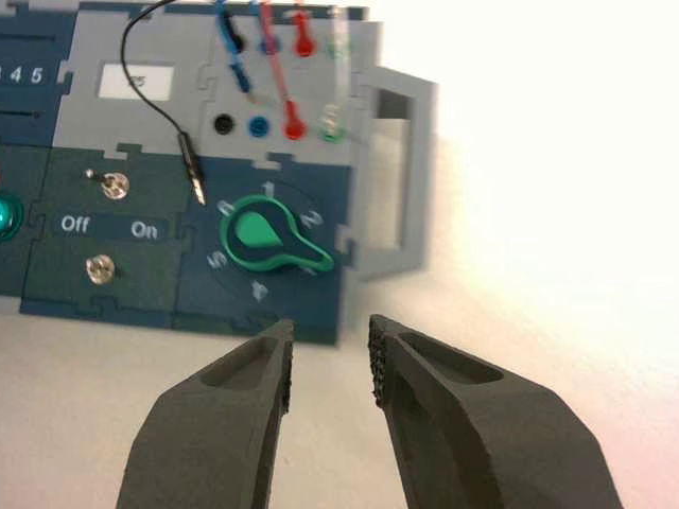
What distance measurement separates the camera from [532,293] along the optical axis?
289 millimetres

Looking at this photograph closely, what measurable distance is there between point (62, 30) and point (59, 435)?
0.267 meters

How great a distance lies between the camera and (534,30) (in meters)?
0.316

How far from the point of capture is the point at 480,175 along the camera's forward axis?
0.301 m

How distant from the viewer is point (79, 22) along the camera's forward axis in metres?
0.294

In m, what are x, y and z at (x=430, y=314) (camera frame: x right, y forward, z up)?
(0.055, 0.284, -0.037)

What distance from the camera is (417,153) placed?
10.83 inches

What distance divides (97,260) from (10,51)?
16.6cm

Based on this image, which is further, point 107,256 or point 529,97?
point 529,97

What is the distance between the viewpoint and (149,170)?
0.276 meters

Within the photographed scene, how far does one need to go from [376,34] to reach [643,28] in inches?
6.97

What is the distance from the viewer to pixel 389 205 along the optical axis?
0.913ft

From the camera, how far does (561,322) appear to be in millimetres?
284

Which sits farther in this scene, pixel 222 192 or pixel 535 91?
pixel 535 91

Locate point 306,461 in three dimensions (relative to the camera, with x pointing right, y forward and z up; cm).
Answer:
(-2.0, 26.4, -12.3)

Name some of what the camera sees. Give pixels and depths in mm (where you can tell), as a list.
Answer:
- wire panel (230, 101)
- green knob (268, 237): 247 mm
- black wire (123, 50)

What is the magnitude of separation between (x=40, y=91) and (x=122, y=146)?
74mm
